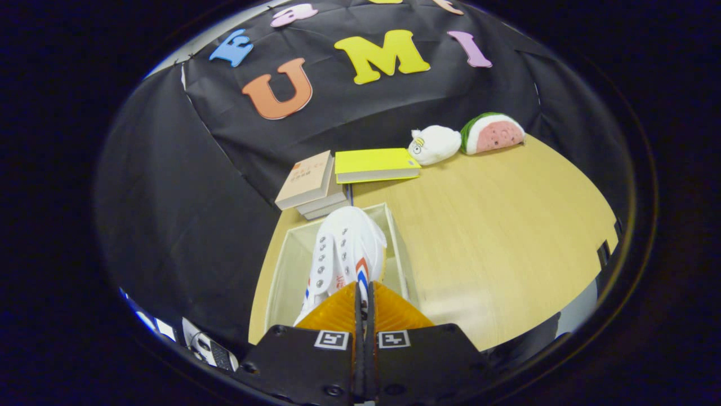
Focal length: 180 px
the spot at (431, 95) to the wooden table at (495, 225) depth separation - 9.4 inches
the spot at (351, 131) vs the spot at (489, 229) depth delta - 13.3 inches
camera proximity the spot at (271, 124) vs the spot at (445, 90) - the spot at (445, 90)
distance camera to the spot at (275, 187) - 27.4 inches
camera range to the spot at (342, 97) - 18.0 inches
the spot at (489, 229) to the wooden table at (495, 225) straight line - 0.5 inches
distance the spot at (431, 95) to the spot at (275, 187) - 28.2 inches
